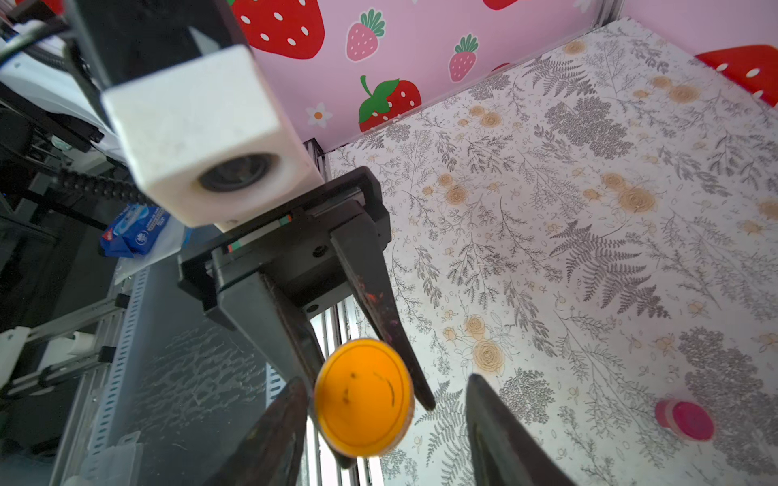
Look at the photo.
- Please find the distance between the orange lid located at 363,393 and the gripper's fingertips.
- 15 mm
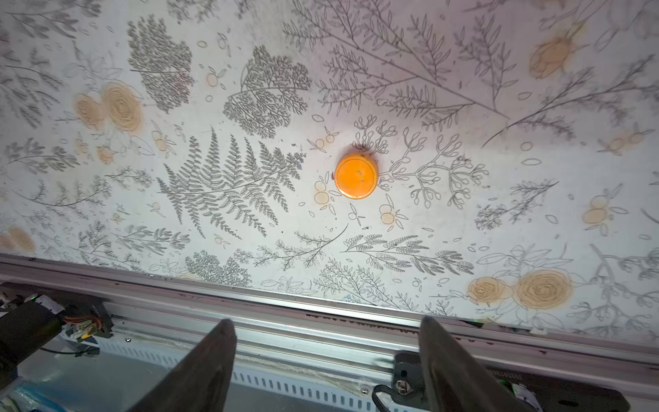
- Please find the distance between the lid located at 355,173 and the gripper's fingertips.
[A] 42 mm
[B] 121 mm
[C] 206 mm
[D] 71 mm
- B
